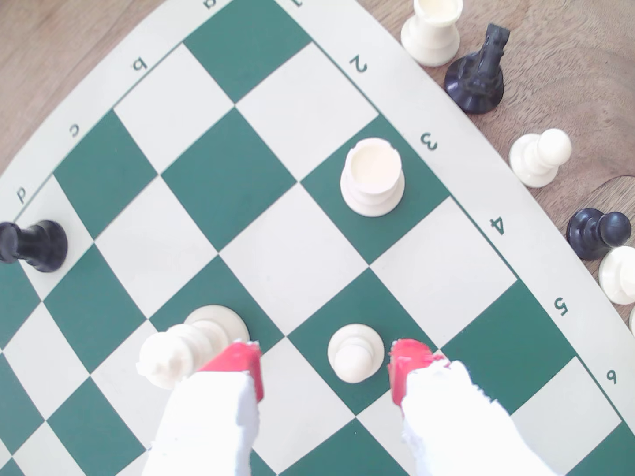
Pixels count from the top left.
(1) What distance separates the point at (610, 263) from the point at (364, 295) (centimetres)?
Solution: Looks like 9.1 cm.
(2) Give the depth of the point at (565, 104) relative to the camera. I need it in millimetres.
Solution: Roughly 181 mm from the viewpoint.
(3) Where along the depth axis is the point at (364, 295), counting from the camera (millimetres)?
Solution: Estimated at 185 mm.
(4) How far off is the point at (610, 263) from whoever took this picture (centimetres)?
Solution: Approximately 17.2 cm.
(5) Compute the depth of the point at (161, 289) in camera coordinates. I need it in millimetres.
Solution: About 193 mm from the camera.
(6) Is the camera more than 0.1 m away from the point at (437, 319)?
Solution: Yes.
